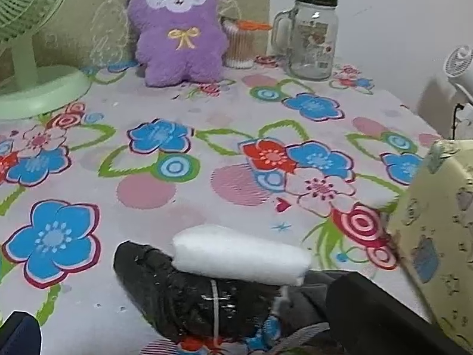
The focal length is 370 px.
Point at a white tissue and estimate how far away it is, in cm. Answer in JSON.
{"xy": [204, 250], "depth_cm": 18.1}
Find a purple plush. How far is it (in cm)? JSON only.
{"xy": [172, 7], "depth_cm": 47.8}
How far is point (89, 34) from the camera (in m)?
0.574
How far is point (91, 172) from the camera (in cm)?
35.4
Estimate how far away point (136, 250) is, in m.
0.223
